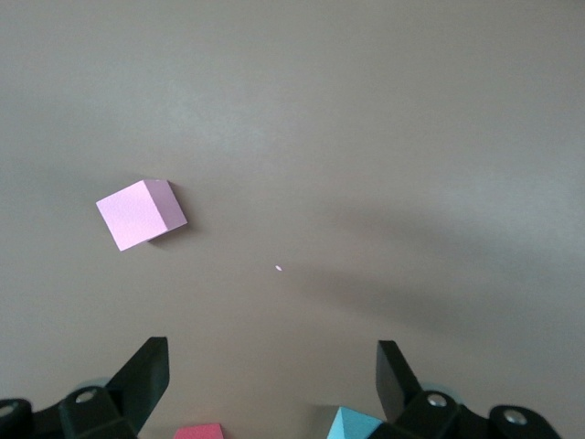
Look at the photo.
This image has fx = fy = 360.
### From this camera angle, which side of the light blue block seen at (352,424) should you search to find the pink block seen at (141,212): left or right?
left

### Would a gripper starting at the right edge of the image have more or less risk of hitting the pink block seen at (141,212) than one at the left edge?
less

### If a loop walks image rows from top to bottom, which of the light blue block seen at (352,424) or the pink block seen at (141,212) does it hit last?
the light blue block

